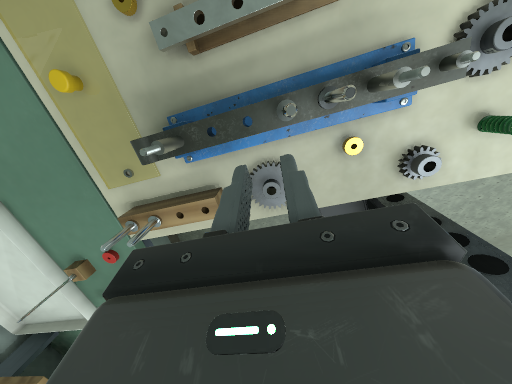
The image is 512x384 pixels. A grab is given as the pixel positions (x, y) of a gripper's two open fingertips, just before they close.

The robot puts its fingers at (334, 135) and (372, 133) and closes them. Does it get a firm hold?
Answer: No

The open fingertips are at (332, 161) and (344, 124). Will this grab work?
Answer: No

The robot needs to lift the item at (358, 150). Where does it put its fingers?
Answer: [[342, 159], [360, 130]]

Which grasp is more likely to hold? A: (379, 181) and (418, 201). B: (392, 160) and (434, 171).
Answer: B

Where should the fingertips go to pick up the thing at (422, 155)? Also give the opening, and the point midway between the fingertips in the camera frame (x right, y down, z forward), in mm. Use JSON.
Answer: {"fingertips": [[401, 182], [432, 139]], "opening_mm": 73, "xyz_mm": [255, -48, 288]}

